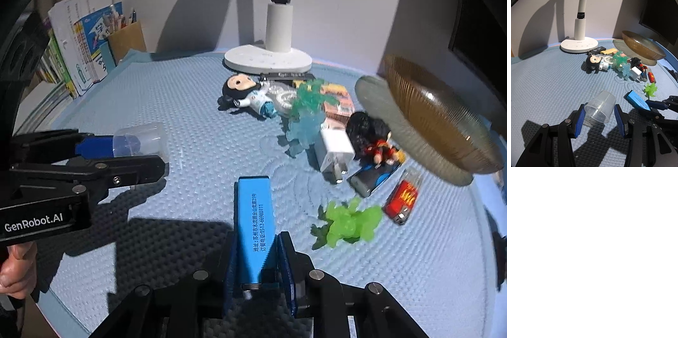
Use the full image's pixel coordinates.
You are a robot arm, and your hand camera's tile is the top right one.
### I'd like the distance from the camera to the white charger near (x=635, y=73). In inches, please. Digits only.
7.5

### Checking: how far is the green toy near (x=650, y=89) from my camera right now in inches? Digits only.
6.9

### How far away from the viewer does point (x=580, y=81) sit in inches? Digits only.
7.2

